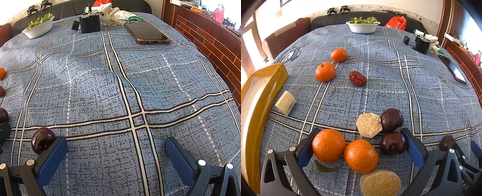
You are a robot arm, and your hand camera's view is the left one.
Operator: how far away is the dark plum at pixel (43, 140) from the phone at pixel (147, 32)
A: 28.8 cm
B: 72.6 cm
C: 45.7 cm
Robot: A: 28.8 cm
Operator: How far would I have to move to get from point (83, 110) to the black box at pixel (89, 22) in a straight line?
A: 225.3 cm
B: 52.7 cm
C: 25.5 cm
D: 108.9 cm
Robot: C: 25.5 cm
Operator: hey which is further back, the dark plum at pixel (43, 140) or point (24, 71)
A: point (24, 71)
B: the dark plum at pixel (43, 140)
Robot: A: point (24, 71)
Operator: Pick the farther one: point (197, 62) or the phone at pixel (147, 32).
A: point (197, 62)
B: the phone at pixel (147, 32)
Robot: B: the phone at pixel (147, 32)
Operator: How far does point (160, 108) sit from point (153, 38)?
A: 17.6 cm
B: 5.9 cm
C: 10.2 cm
Robot: A: 17.6 cm
